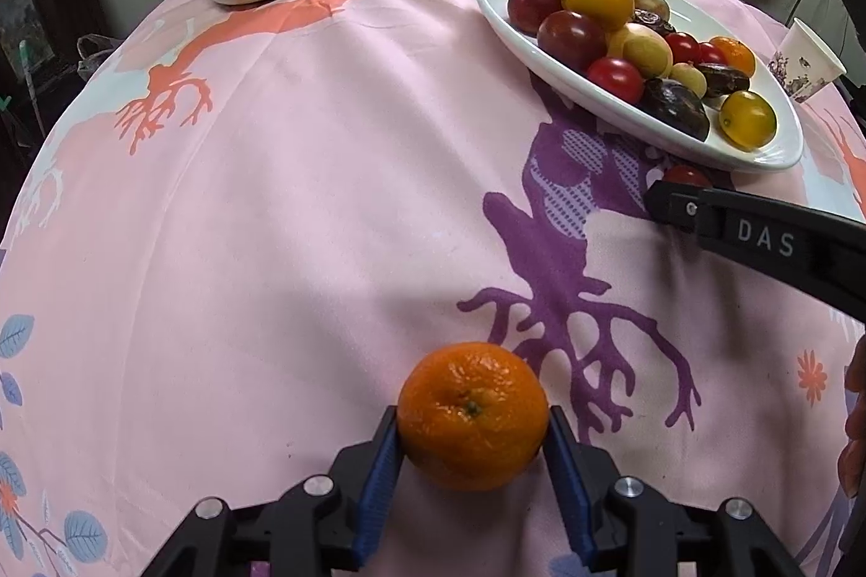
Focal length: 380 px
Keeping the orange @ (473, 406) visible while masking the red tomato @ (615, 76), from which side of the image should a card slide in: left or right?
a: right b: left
a

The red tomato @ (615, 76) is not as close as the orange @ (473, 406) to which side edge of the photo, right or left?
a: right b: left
b

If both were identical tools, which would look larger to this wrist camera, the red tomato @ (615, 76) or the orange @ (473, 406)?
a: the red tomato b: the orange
b

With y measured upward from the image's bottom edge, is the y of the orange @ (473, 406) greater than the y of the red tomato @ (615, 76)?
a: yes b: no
b

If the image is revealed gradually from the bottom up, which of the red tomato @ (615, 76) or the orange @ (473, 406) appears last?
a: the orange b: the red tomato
b

